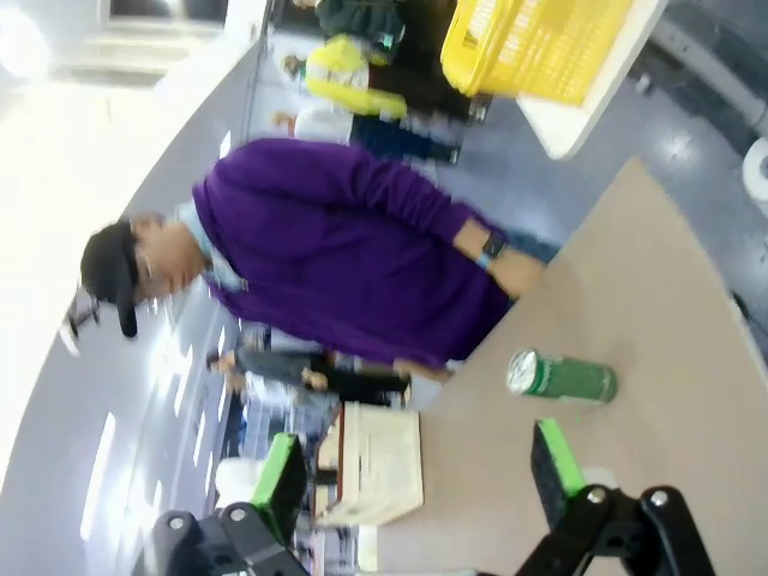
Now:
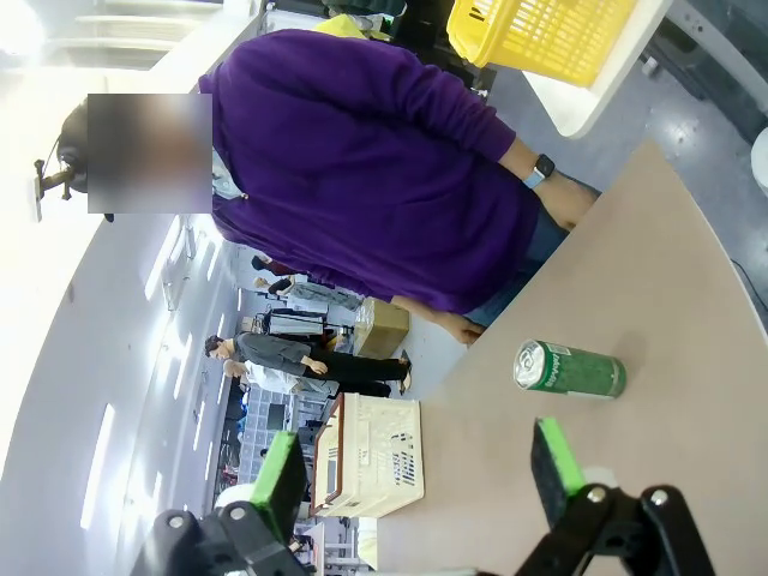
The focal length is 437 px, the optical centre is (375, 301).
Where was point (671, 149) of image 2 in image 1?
[664, 166]
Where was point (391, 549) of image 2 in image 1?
[392, 553]
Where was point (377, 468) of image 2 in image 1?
[377, 476]
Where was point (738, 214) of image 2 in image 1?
[730, 226]
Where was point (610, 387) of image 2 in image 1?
[601, 392]
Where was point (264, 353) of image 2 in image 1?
[264, 365]
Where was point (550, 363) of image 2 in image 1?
[542, 368]
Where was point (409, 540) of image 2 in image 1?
[409, 547]
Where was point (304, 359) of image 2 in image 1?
[304, 371]
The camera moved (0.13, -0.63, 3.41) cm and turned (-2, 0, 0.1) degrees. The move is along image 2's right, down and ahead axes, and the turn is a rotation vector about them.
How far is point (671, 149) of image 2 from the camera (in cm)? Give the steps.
Match in image 1: (664, 166)
Lens distortion: too large to triangulate
Depth by eye ≈ 116.5 cm
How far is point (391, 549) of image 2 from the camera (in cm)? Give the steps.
Match in image 1: (392, 553)
Lens distortion: too large to triangulate
Depth by eye ≈ 105.3 cm
